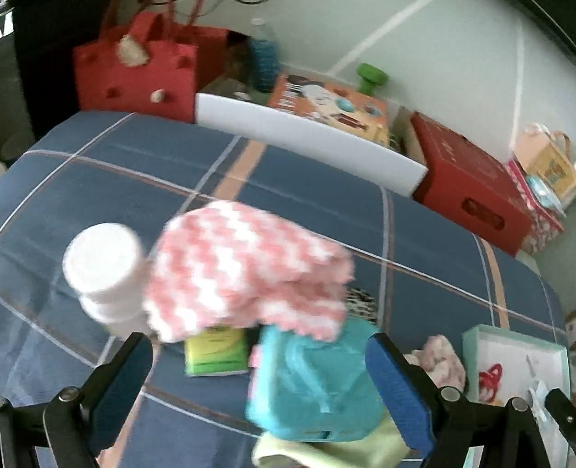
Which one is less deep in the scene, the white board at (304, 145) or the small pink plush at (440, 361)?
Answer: small pink plush
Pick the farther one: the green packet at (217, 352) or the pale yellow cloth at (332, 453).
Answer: green packet
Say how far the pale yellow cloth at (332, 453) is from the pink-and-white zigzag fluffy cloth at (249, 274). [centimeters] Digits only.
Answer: 12.8
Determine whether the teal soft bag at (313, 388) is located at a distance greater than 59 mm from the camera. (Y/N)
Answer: Y
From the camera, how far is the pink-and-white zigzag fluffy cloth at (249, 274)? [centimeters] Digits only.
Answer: 15.3
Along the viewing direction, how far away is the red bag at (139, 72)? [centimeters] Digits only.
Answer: 40.8
